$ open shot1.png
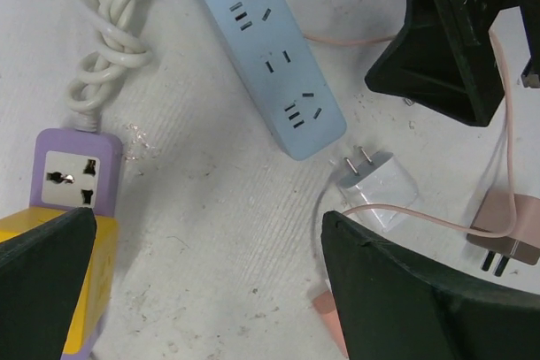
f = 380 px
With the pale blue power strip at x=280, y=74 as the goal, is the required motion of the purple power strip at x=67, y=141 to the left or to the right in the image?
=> right
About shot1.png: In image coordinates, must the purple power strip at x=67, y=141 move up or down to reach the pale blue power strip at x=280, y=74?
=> up
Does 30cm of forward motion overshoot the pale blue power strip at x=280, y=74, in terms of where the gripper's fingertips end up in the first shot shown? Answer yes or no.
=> yes
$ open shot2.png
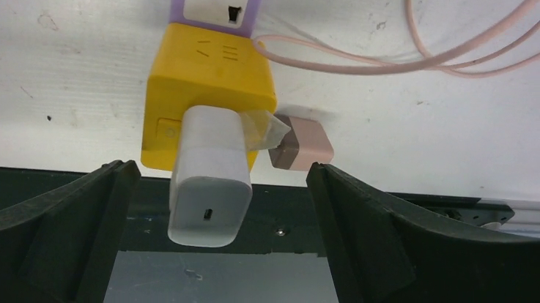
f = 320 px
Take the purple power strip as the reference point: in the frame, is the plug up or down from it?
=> down
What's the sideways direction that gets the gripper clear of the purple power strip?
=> left
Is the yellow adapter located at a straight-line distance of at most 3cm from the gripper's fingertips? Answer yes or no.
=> no
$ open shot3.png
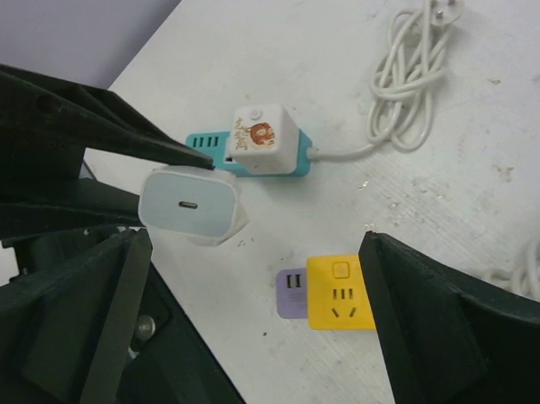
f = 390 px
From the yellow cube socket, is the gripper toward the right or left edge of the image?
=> left
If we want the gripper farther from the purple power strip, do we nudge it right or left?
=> left
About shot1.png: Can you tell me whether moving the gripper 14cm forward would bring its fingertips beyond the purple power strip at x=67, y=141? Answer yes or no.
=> yes
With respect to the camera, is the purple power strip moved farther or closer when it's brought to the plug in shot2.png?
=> closer
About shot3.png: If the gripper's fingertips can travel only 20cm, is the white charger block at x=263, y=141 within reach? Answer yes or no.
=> no
